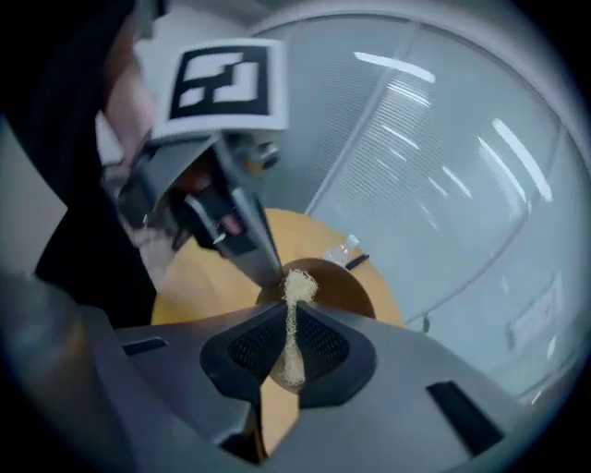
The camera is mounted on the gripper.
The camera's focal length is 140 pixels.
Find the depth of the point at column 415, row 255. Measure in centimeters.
Close to 67.3 cm.
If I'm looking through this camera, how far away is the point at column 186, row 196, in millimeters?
92 mm from the camera.
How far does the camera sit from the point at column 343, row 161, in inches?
It's roughly 33.4 in from the lens.
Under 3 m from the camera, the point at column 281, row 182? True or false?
true
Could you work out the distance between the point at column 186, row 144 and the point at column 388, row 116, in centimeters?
I get 103.7 cm.
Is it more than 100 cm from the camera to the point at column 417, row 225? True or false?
false
